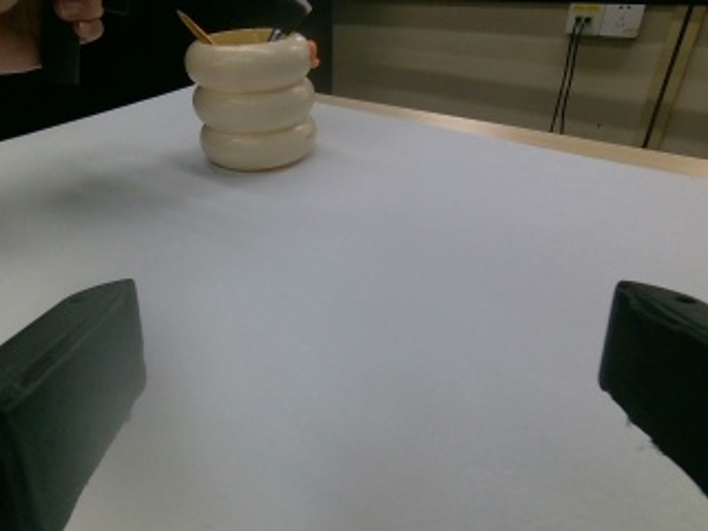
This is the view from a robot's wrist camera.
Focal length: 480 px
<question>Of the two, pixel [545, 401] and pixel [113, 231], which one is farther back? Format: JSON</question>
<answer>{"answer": "pixel [113, 231]"}</answer>
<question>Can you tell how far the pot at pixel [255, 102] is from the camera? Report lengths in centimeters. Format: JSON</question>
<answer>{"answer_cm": 36.5}</answer>
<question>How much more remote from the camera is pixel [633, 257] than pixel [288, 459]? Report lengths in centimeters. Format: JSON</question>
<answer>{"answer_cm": 10.5}</answer>
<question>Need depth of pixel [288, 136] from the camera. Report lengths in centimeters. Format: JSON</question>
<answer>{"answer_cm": 39.4}</answer>
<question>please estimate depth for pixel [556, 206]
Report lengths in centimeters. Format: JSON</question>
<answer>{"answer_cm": 33.8}</answer>
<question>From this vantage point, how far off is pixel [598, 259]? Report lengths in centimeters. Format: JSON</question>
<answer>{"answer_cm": 28.2}</answer>
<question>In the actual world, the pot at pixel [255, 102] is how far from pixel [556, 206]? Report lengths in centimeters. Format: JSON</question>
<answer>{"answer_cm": 23.2}</answer>
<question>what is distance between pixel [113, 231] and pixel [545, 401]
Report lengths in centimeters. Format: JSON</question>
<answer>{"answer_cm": 28.4}</answer>
